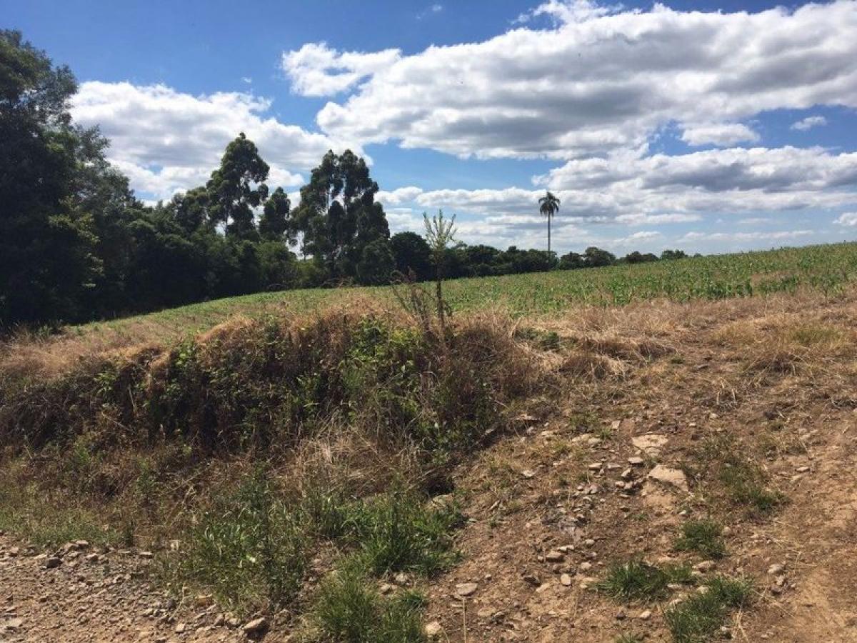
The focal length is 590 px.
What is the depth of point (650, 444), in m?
4.95
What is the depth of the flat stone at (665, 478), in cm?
446.1
